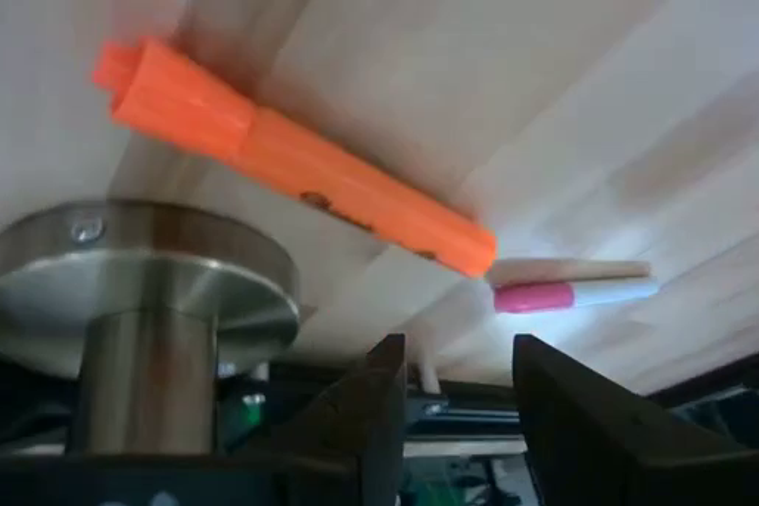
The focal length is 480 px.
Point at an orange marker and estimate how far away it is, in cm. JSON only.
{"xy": [171, 101], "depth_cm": 9.6}
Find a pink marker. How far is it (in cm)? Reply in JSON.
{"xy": [554, 295], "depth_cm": 21.8}
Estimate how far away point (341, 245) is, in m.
0.17
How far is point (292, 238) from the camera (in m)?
0.16
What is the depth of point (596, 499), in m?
0.07
